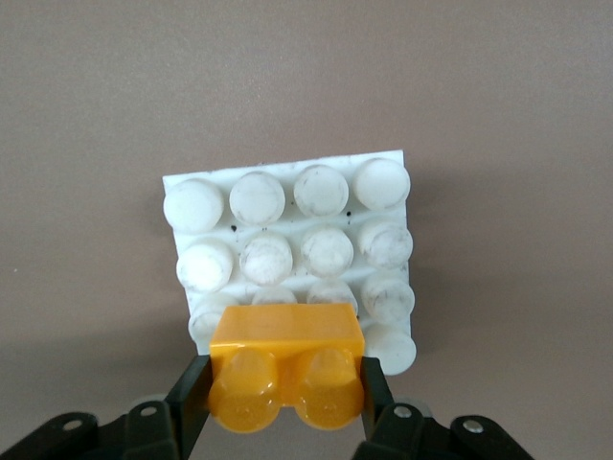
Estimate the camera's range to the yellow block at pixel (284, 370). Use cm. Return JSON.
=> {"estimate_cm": 14.6}
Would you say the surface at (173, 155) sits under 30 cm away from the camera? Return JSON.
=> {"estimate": true}
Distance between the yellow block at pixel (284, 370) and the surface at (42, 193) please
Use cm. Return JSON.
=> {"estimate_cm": 15.6}
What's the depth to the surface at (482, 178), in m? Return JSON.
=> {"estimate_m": 0.215}
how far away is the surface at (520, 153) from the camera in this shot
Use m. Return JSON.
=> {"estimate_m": 0.213}
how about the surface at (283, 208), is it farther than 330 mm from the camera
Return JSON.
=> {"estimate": false}
